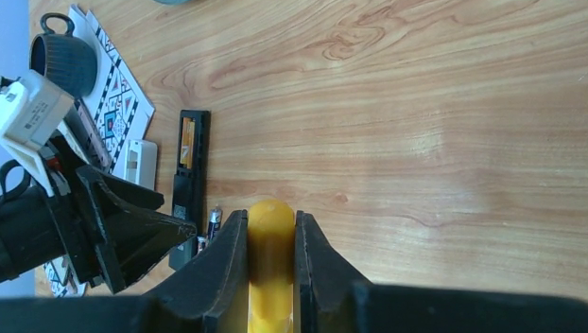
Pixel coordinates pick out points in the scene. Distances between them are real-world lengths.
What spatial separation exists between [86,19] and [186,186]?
342 mm

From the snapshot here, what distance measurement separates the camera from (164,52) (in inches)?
16.26

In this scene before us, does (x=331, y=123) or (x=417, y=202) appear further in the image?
(x=331, y=123)

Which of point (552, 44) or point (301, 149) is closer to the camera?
point (552, 44)

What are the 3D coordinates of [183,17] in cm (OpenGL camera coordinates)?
(-10.7, 14.5, -39.0)

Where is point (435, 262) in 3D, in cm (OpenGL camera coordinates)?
(7.8, -5.3, -22.8)

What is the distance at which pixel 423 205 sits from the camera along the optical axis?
0.761ft

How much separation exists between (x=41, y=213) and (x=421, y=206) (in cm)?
24.9

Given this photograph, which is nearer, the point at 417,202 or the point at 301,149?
the point at 417,202

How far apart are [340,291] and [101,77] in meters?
0.52

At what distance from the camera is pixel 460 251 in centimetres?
21.8

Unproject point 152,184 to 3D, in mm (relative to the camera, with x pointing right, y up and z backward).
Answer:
(-150, -20, -420)

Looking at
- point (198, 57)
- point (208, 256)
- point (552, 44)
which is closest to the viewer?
point (208, 256)

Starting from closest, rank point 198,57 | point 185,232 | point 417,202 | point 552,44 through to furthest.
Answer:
point 552,44
point 417,202
point 185,232
point 198,57

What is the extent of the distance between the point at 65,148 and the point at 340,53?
218mm

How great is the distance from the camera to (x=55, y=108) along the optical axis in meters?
0.25

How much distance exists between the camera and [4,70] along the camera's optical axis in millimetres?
727

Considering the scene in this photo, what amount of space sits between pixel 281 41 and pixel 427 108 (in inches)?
5.02

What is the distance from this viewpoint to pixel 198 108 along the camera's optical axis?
37.3 cm

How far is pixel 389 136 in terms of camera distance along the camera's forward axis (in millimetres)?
246

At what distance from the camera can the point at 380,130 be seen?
0.25 meters

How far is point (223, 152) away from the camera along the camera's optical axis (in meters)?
0.35

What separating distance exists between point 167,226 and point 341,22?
202 mm
